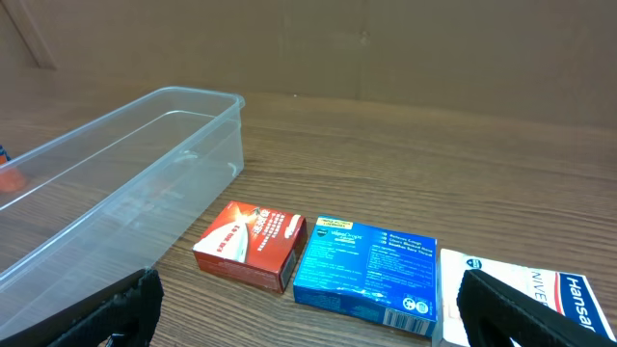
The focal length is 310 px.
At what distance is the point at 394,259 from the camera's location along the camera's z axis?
26.6 centimetres

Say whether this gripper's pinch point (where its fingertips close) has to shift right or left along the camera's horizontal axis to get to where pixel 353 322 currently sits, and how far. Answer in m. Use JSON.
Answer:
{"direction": "right", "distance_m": 0.039}

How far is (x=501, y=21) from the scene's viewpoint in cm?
47.0

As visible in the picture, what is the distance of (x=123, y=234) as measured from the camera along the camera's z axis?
0.257 meters

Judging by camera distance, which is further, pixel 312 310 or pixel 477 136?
pixel 477 136

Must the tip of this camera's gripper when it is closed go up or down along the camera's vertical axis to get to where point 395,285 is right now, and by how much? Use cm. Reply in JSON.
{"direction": "down", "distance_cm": 5.5}

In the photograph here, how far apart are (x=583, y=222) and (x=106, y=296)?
0.438 metres

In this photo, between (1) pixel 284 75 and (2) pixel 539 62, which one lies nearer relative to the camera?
(2) pixel 539 62

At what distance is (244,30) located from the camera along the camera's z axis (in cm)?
61.0

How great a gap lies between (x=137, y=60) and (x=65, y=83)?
7.23 inches

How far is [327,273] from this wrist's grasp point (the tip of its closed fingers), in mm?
171

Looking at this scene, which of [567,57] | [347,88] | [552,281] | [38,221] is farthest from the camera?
[347,88]

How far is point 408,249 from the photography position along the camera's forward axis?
276mm

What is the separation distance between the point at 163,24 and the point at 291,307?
65.1 centimetres

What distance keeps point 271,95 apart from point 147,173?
42.5cm

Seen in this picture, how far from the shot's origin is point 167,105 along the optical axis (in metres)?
0.430

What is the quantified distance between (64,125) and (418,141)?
0.609 meters

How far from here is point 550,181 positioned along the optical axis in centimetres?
39.6

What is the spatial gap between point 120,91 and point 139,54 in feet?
0.349

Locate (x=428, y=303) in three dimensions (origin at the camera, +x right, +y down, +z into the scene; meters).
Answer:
(0.093, 0.099, 0.236)

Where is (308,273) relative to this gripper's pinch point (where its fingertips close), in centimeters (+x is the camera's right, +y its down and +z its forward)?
(0.3, 4.9, 16.5)

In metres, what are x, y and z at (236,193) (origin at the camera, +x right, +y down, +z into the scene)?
(-0.086, 0.026, 0.392)

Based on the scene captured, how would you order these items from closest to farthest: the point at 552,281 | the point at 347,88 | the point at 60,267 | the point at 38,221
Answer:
the point at 60,267
the point at 552,281
the point at 38,221
the point at 347,88

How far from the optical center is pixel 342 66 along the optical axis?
0.589 m

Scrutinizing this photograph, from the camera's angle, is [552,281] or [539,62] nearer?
[552,281]

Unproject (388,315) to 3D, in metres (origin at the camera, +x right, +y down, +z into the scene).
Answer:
(0.064, 0.110, 0.238)

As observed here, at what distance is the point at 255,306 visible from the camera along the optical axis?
0.875ft
